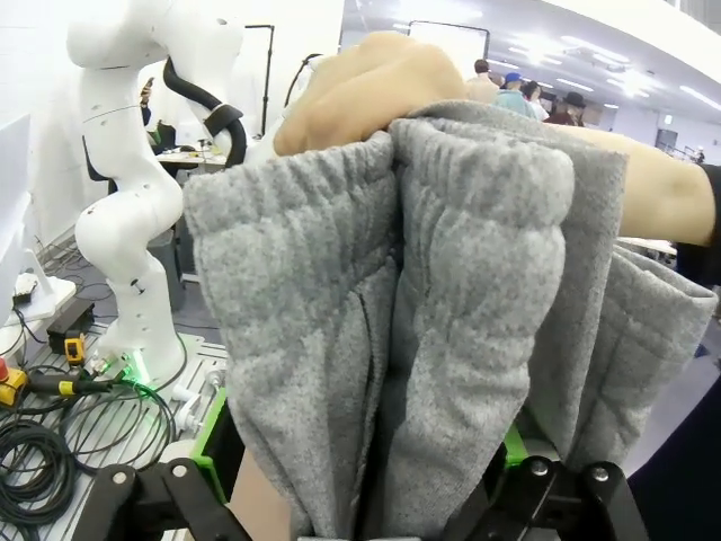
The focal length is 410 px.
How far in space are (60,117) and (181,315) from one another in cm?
188.9

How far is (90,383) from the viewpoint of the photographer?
1.998 feet

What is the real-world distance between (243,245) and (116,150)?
2.327 ft

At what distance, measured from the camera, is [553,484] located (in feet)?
0.27

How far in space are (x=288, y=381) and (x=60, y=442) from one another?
2.365 ft

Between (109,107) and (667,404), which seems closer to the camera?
(109,107)

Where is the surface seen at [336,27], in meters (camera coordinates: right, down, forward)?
(-0.243, -2.408, 3.367)

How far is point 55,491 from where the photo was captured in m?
0.47

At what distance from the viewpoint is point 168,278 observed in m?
2.12

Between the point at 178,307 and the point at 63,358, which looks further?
the point at 178,307

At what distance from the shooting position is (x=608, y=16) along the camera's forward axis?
296.8cm

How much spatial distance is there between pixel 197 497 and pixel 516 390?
0.07 m

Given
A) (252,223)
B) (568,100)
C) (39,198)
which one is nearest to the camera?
(252,223)

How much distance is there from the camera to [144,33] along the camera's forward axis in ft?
1.63

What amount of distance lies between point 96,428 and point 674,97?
6971mm

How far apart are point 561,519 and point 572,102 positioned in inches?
168.04

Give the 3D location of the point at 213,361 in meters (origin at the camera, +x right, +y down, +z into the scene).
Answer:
(-0.319, 0.170, 0.834)

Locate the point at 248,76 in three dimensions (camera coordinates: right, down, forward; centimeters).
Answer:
(-70.3, -127.5, 225.7)

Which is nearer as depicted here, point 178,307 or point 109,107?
point 109,107

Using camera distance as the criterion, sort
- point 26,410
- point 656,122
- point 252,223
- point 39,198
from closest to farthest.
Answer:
point 252,223 → point 26,410 → point 39,198 → point 656,122

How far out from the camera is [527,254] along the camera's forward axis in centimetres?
6.2

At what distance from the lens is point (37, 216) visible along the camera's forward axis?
2.28 meters

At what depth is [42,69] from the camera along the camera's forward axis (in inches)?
75.47
